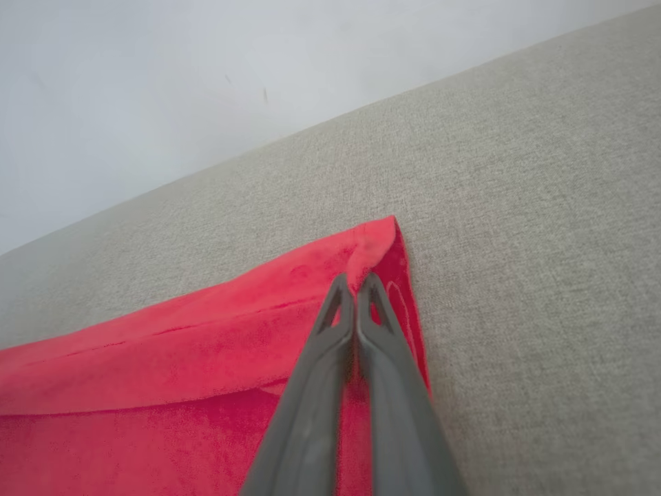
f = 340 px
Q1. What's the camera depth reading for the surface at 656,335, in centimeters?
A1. Its depth is about 8.8 centimetres.

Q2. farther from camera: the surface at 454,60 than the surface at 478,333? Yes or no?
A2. yes

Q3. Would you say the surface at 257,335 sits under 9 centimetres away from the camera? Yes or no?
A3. no

